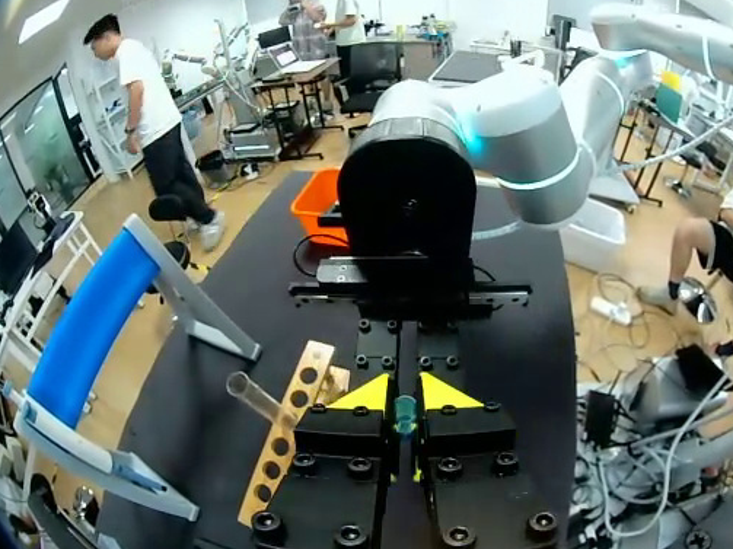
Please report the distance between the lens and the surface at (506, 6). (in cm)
The surface at (506, 6) sits about 293.8 cm away.

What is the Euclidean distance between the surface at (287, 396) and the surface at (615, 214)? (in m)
Looks like 1.777 m.

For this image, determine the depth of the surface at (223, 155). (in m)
Approximately 2.526 m.

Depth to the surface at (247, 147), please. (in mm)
That's 2446 mm.

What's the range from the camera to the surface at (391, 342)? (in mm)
Estimated at 136 mm.

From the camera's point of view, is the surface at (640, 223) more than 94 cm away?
Yep

